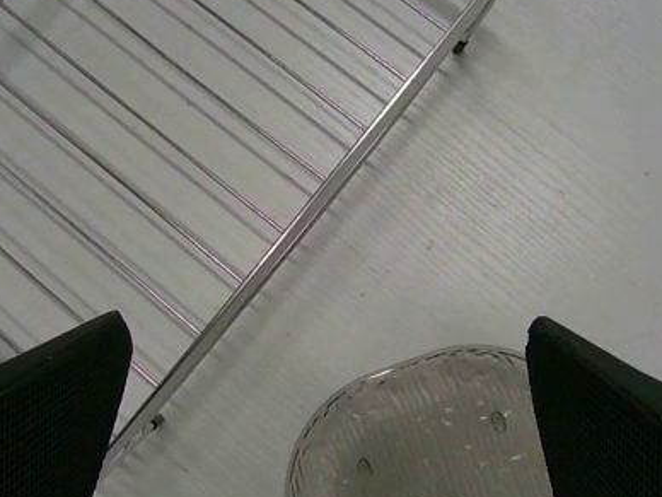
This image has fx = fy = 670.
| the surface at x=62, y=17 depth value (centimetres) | 36.2 |
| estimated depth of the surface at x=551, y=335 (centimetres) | 13.2 |
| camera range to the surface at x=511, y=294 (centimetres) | 31.6 |
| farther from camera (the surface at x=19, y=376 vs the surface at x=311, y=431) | surface at x=311, y=431 |
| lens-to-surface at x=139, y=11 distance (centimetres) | 35.8 |
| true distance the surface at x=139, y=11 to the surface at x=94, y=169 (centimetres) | 8.8 |
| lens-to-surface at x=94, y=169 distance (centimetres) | 34.9 |
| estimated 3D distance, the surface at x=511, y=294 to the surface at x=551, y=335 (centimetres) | 18.8 |
